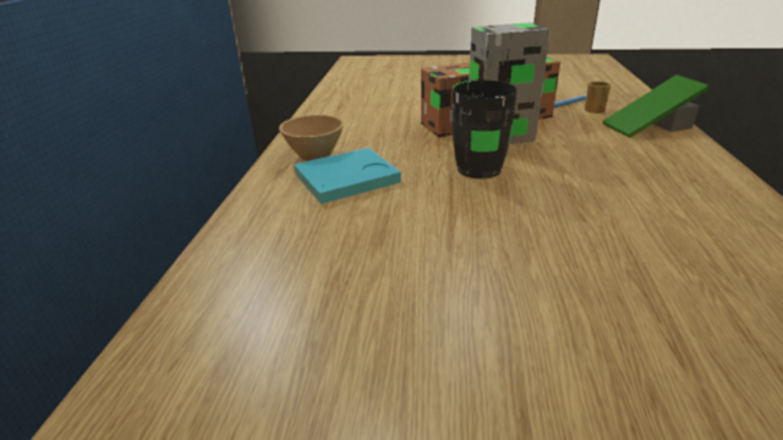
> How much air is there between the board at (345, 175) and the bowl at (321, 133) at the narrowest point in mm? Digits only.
18
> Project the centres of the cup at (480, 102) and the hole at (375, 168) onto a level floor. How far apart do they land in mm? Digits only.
170
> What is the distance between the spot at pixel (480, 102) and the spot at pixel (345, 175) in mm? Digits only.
227
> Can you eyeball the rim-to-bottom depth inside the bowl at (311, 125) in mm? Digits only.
53
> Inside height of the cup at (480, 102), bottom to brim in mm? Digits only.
126
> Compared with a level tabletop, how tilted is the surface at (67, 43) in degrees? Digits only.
90
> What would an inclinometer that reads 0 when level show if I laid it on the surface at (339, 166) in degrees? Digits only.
0
